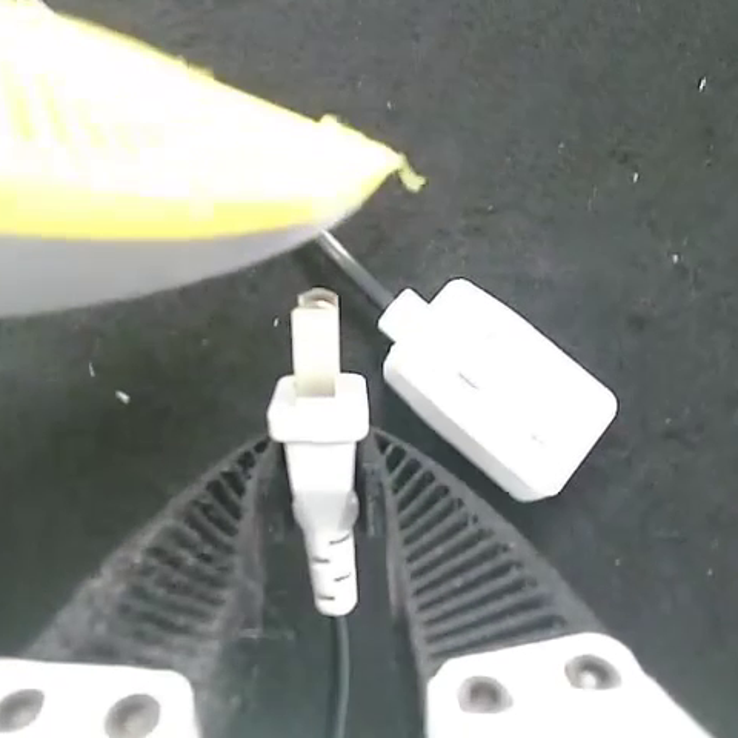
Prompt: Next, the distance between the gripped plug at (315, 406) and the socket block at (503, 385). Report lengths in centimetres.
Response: 5.7 centimetres

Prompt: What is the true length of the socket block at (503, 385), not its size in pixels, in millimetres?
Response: 57 millimetres

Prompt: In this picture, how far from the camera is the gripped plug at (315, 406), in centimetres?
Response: 11.4 centimetres

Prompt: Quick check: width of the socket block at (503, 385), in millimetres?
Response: 33 millimetres

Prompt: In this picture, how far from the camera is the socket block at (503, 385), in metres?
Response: 0.156 metres

